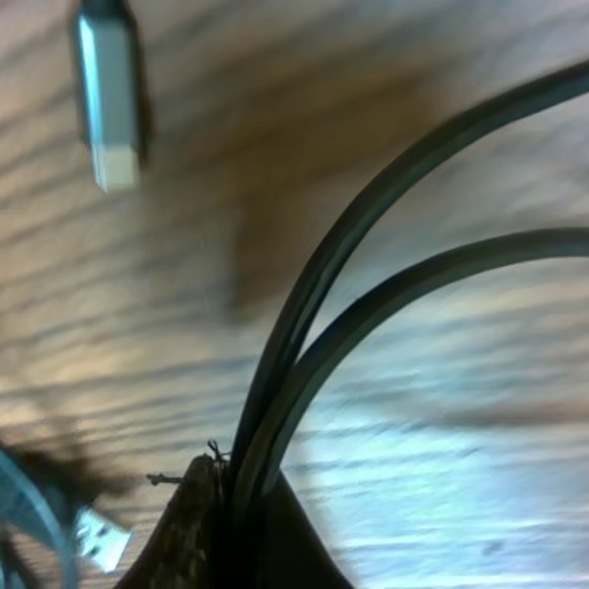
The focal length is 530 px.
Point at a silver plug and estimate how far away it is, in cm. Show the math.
Position in the image: (110, 98)
Edge pixels: (82, 97), (140, 91)
Size in pixels = sqrt((140 - 82)^2 + (97 - 91)^2) = 58 px
Actual size ≈ 1.1 cm
Distance from the camera = focal length * actual size / size in pixels = 530 * 1.1 / 58 = 10.1 cm
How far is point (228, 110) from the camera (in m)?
0.100
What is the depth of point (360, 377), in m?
0.119
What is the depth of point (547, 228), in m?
0.101
